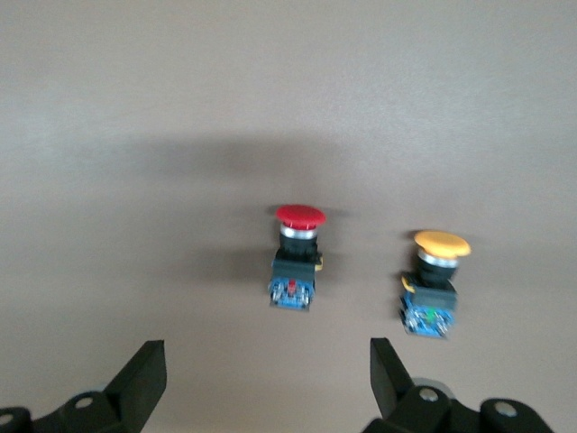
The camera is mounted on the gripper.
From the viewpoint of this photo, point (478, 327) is 11.5 inches away.
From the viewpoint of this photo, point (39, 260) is 12.4 inches away.
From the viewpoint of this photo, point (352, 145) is 10.5 inches away.
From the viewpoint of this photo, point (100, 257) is 12.2 inches away.
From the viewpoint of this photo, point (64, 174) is 11.6 inches away.
